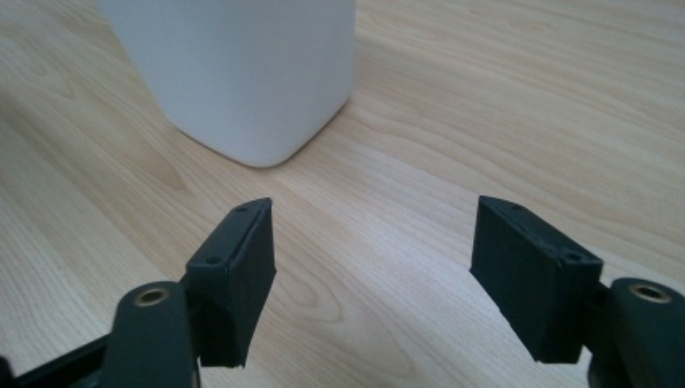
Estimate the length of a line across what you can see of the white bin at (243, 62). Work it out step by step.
Physical size ≈ 12.2 cm
Edges: (146, 83), (351, 83)
Size in pixels = 351 - 146 = 205 px
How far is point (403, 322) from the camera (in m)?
0.154
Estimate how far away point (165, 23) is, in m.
0.150
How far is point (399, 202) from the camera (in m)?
0.193
